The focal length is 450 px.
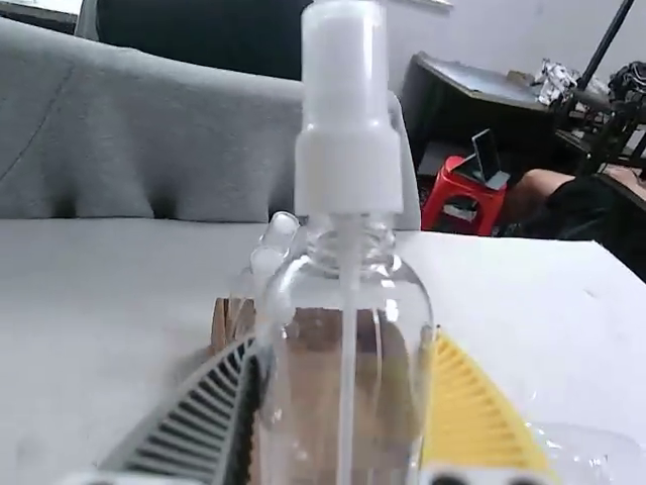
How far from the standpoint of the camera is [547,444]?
374mm

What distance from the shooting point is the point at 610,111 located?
1.610 meters

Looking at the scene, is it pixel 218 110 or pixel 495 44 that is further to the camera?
pixel 495 44

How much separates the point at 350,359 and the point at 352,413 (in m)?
0.012

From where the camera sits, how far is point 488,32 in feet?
7.240

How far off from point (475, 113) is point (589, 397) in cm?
174.3

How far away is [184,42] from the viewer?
66.0 cm

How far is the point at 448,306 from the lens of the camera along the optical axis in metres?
0.509

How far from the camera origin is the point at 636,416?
0.418 meters

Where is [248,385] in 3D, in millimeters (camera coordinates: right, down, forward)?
(-17, 31, 100)

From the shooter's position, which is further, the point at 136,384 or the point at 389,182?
the point at 136,384

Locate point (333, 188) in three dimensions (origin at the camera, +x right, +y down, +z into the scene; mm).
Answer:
(2, -11, 91)

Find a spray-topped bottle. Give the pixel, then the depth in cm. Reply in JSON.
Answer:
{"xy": [343, 384], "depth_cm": 9.7}

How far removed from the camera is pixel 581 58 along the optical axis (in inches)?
89.93

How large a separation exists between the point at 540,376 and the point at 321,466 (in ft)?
1.331

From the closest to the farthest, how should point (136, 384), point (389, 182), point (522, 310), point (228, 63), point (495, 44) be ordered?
point (389, 182)
point (136, 384)
point (522, 310)
point (228, 63)
point (495, 44)

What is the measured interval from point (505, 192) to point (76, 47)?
5.457ft

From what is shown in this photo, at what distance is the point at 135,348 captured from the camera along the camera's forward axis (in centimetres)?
37.9
